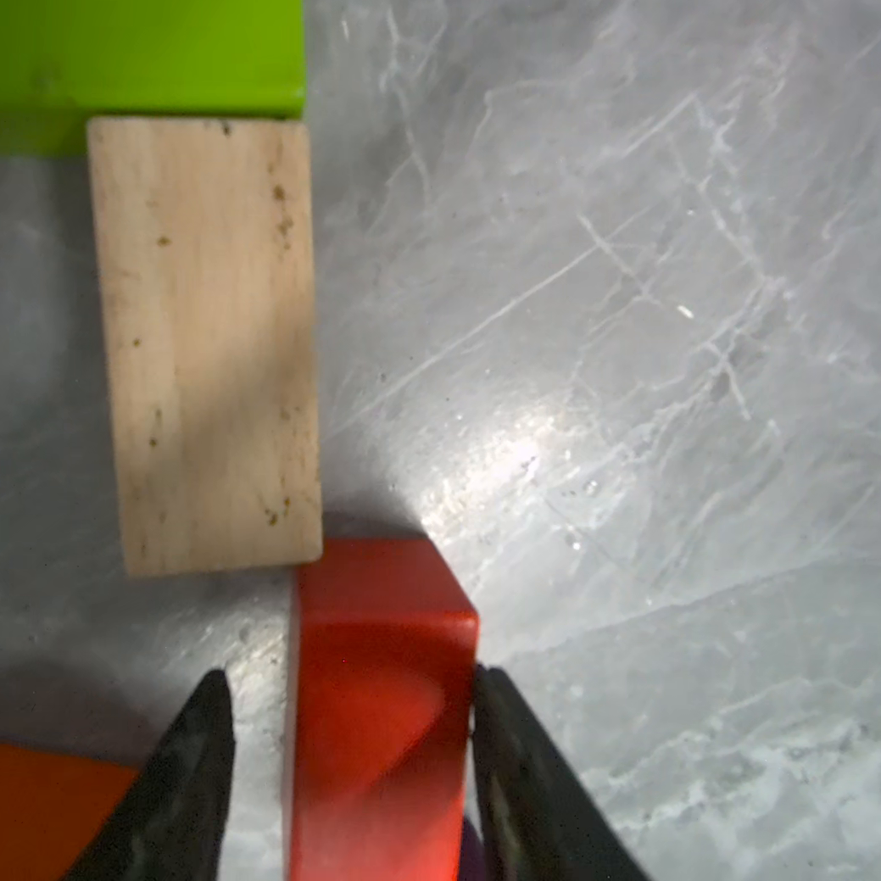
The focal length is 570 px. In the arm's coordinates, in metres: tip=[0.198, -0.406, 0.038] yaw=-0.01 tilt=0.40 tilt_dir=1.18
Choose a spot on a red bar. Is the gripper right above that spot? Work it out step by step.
Red bar: at (377, 710)
Spot straight below the gripper: (370, 696)
Gap right in the image ~ 0.000 m
Gap up in the image ~ 0.004 m
Image right, in the arm's axes = (cos(yaw), sin(yaw)) = (cos(-0.01), sin(-0.01)) = (1.000, -0.010)
Image up, in the arm's axes = (-sin(yaw), cos(yaw)) = (0.010, 1.000)
Move = gap right * image right + gap up * image up = 0.000 * (1.000, -0.010) + 0.004 * (0.010, 1.000) = (0.000, 0.004) m
Goal = tip + move = (0.198, -0.406) + (0.000, 0.004) = (0.198, -0.402) m
Distance to move = sqrt(0.000**2 + 0.004**2) = 0.004 m
Lined up (within 0.02 m)? 0.004 < 0.02, so yes
